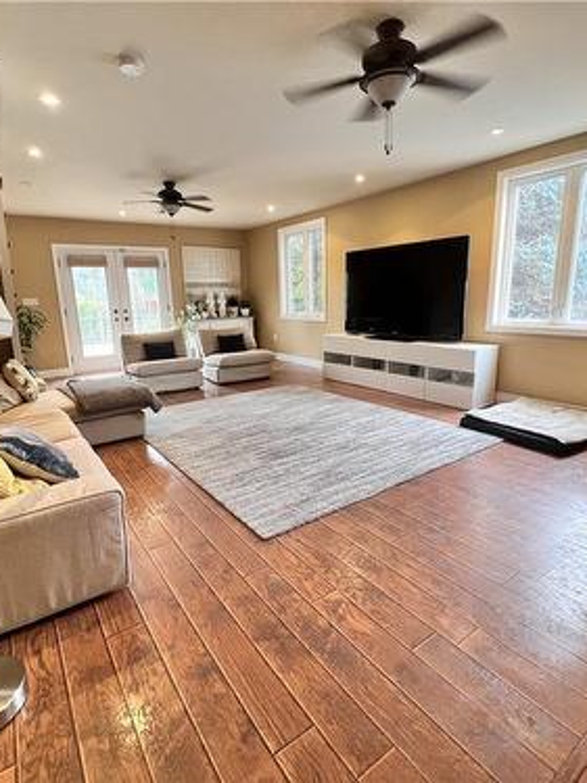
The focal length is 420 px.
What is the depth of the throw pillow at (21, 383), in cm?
325.0
